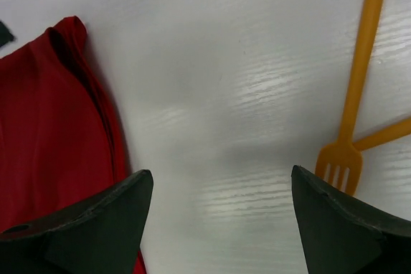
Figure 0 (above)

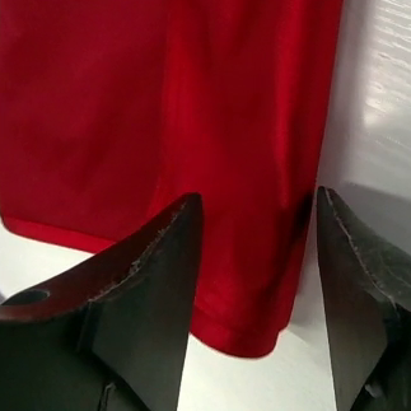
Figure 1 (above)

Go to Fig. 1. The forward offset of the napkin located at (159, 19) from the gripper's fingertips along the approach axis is 64 mm.
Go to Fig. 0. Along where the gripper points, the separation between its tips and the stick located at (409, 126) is 14 mm.
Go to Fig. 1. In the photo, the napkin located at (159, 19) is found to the left of the gripper.
